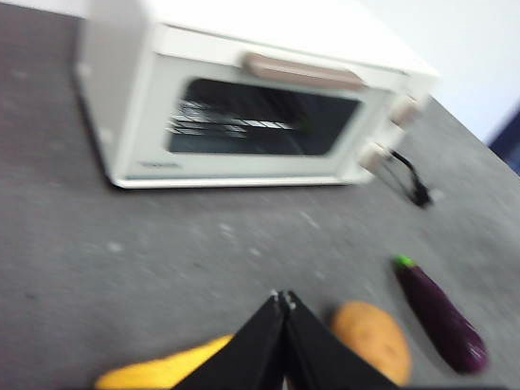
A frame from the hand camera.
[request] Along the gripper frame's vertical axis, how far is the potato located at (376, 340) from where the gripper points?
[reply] 6.6 inches down
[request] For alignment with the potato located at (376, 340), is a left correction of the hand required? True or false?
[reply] False
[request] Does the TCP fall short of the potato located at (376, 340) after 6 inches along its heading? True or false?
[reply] True
